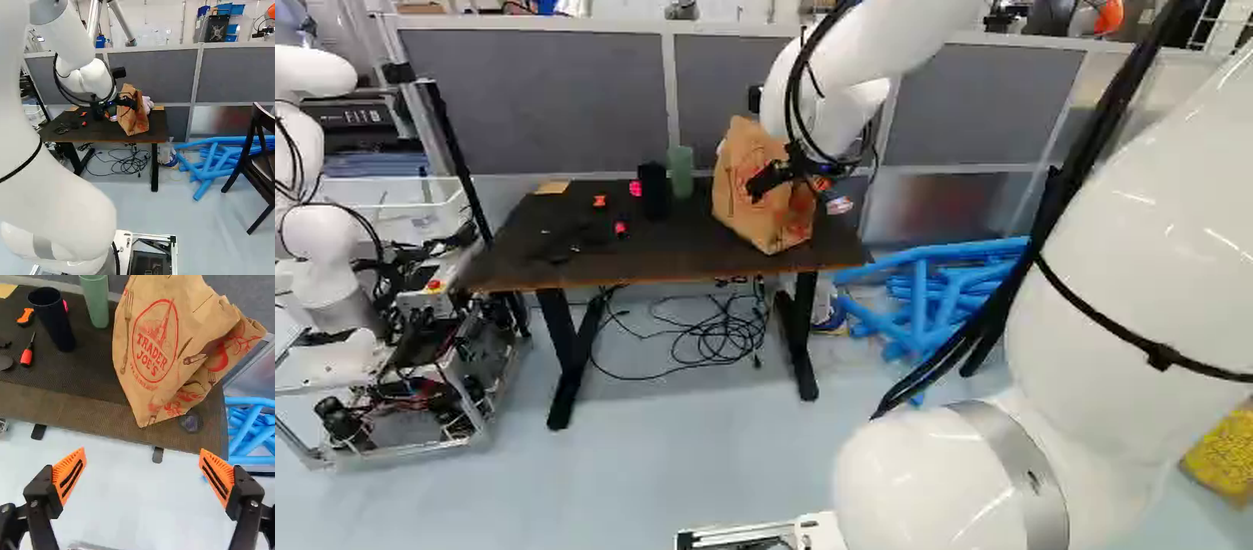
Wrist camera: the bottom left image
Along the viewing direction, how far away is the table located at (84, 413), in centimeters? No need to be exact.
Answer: The table located at (84, 413) lies at roughly 44 centimeters from the camera.
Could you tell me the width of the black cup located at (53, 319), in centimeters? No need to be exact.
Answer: The true width of the black cup located at (53, 319) is 8 centimeters.
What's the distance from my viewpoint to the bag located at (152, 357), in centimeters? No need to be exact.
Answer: The estimated depth of the bag located at (152, 357) from the camera is 36 centimeters.
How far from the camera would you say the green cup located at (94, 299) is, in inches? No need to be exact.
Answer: The distance from the camera to the green cup located at (94, 299) is 19 inches.
